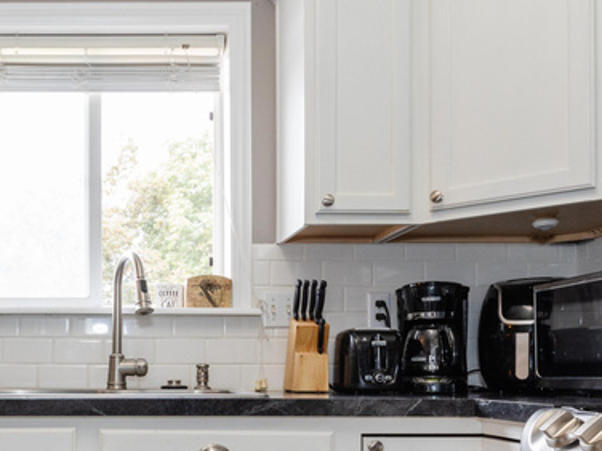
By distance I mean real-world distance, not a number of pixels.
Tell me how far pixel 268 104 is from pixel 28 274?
3.03 feet

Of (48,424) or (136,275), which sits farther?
(136,275)

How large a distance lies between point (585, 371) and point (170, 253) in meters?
1.28

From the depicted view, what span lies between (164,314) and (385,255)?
0.69m

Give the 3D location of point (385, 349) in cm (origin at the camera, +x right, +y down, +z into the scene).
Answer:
(22, 34, 241)

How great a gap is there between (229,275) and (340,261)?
34cm

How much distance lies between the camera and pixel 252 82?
2775mm

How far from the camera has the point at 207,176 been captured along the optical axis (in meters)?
2.86

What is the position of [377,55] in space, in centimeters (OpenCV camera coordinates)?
(18, -44, 248)

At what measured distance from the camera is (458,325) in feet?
8.11

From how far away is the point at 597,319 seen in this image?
6.66 ft

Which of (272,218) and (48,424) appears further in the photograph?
(272,218)

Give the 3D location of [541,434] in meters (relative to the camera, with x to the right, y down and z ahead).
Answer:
(0.39, 0.36, 1.53)

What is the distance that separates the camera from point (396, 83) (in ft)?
8.12

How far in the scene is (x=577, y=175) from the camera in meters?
2.25

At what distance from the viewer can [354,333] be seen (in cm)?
243

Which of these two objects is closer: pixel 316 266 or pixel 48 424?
pixel 48 424

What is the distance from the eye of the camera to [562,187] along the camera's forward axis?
2265 millimetres

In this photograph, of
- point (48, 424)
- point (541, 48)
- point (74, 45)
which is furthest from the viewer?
point (74, 45)

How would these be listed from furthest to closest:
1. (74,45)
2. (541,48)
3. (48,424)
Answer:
1. (74,45)
2. (541,48)
3. (48,424)

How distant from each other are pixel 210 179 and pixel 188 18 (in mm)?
505

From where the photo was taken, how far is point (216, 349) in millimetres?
2589

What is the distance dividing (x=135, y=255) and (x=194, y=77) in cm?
70
